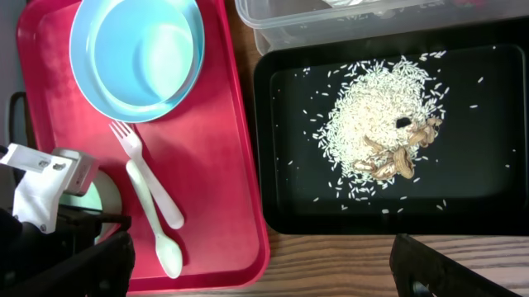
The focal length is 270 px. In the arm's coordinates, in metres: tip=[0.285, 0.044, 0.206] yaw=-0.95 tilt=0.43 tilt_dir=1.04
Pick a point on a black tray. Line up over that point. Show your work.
Black tray: at (289, 166)
Spot straight below the gripper: (297, 172)
Offset right in the image: about -0.010 m
Offset up in the image: about 0.007 m
Image right, in the arm's axes = (cos(yaw), sin(yaw)) = (cos(-0.95), sin(-0.95)) = (0.582, -0.813)
Image up, in the arm's axes = (-sin(yaw), cos(yaw)) = (0.813, 0.582)
Move = offset right * image right + offset up * image up = -0.010 * (0.582, -0.813) + 0.007 * (0.813, 0.582) = (0.000, 0.012) m
New position = tip + move = (0.285, 0.044) + (0.000, 0.012) = (0.285, 0.056) m
Length of the move = sqrt(0.000^2 + 0.012^2) = 0.012 m
Lined up to begin with (within 0.02 m)? 0.012 < 0.02, so yes
